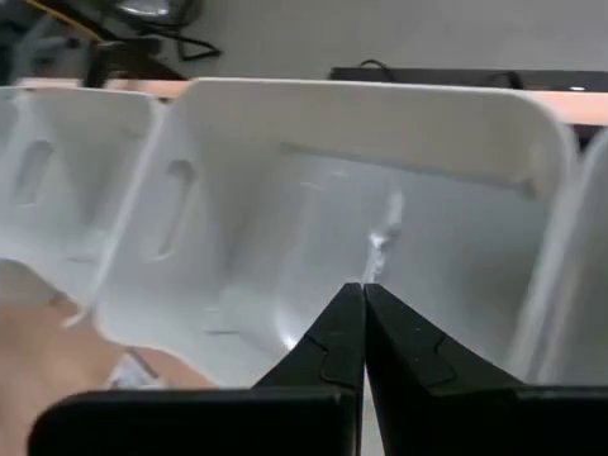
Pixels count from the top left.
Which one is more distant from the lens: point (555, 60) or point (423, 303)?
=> It would be point (555, 60).
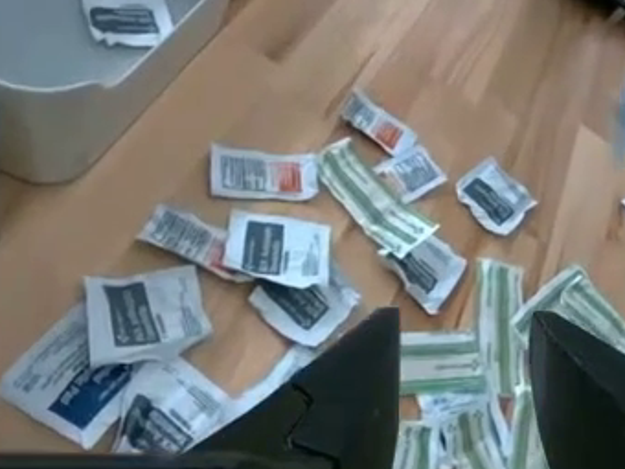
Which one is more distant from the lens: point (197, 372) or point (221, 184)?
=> It would be point (221, 184).
